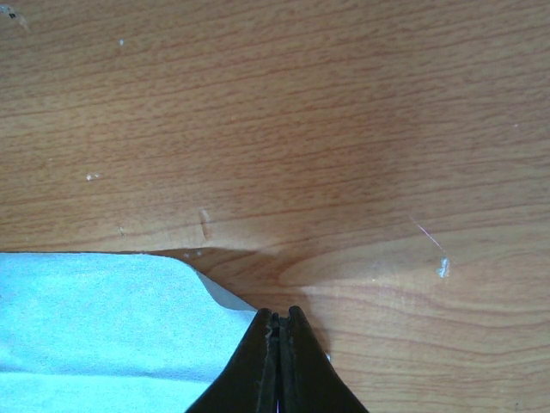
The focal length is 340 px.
[request] I want to know how far point <421, 13> is from the camera. In m, please.
[reply] about 0.081 m
[request] What is the depth value of point <16, 218> in m?
[reply] about 0.108 m
[request] Compared with point <132, 229>, is point <346, 58> farther from the camera? (yes/no)
[reply] no
[request] Any idea how far point <421, 13> is from point <16, 218> in m?
[reply] about 0.133 m
